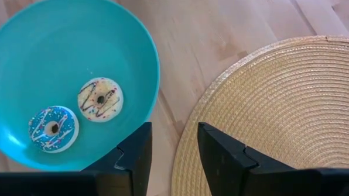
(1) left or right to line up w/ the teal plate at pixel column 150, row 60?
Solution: left
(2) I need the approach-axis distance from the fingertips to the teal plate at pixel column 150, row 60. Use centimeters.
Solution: 11.5 centimeters
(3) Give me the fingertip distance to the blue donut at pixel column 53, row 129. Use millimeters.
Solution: 156 millimeters
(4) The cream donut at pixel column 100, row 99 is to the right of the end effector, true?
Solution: no
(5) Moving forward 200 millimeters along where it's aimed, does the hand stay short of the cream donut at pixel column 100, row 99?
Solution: no
